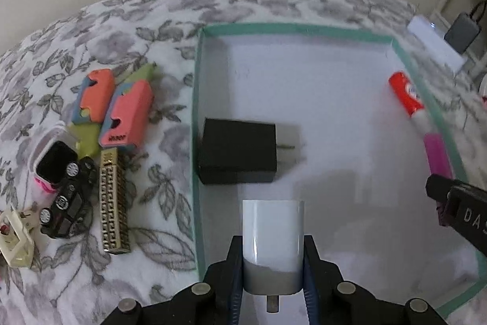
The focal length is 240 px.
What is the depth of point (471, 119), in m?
0.24
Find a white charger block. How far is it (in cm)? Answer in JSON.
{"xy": [272, 235], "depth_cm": 9.6}
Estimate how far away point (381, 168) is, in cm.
19.2
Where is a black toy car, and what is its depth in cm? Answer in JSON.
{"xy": [67, 202], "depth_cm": 13.3}
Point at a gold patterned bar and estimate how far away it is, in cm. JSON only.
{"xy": [112, 202], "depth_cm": 14.7}
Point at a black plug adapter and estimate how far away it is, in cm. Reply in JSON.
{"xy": [236, 156], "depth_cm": 15.3}
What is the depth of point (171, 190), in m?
0.17
